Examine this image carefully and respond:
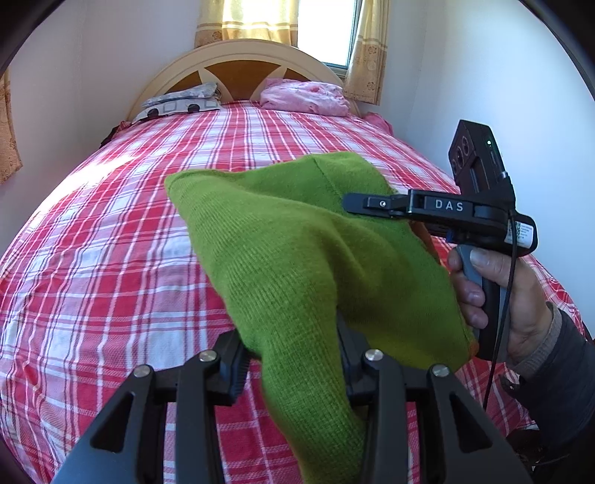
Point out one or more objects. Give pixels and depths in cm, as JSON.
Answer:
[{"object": "headboard", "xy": [238, 67], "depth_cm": 121.6}, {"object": "red plaid bed", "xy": [111, 261], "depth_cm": 26.1}, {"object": "pink pillow", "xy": [304, 96], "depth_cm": 115.6}]

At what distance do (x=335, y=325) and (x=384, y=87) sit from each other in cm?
228.7

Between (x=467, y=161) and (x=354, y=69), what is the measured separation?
6.048 feet

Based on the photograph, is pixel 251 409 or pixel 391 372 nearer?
pixel 391 372

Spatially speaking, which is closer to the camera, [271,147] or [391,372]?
[391,372]

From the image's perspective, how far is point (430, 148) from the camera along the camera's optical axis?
164.2 centimetres

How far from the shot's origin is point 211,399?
0.06 metres

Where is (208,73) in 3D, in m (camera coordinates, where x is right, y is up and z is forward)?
(-0.601, 1.327, 1.200)

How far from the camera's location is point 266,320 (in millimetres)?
84

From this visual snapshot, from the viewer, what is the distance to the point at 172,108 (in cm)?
106.3

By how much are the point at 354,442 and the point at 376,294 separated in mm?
94

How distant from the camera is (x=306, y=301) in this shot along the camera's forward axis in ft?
0.28

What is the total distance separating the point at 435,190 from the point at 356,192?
0.52 metres

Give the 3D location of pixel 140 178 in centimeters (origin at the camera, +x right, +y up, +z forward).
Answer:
(-36.1, 18.1, 43.8)

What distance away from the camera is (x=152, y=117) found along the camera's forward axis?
3.364 ft

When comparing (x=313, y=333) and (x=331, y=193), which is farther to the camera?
(x=331, y=193)

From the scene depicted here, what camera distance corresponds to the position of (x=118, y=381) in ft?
0.49

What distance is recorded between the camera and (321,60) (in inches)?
54.05
